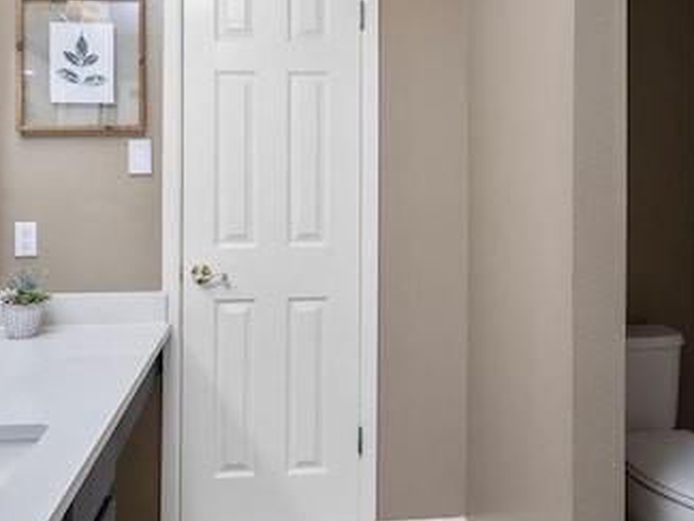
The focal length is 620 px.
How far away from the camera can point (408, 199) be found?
2300mm

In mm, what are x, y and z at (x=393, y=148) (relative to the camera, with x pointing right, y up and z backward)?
(159, 405, -2280)

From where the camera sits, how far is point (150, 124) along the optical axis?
2.13 meters

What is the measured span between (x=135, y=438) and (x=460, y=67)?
179cm

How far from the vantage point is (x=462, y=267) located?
7.65ft

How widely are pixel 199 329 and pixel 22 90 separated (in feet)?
3.37

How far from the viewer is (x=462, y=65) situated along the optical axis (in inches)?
91.2

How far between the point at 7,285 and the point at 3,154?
45 cm

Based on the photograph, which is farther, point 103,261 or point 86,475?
point 103,261

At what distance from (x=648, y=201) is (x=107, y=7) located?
2.10 meters

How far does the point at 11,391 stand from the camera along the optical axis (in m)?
1.36

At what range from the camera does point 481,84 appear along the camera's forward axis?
85.0 inches

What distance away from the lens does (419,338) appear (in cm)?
231

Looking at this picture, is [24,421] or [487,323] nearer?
[24,421]

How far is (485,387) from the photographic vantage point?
2131 millimetres

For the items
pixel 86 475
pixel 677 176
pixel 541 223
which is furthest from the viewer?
pixel 677 176

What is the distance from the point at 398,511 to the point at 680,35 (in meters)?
2.08

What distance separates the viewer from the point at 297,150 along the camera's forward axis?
223 centimetres

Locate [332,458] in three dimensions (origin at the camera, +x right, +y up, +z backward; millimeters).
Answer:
(-65, -734, -2283)

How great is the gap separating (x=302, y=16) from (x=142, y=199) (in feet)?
2.85

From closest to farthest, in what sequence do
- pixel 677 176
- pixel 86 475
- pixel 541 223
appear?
pixel 86 475, pixel 541 223, pixel 677 176

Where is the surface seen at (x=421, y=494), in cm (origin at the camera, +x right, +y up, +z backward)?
(27, -88, -233)
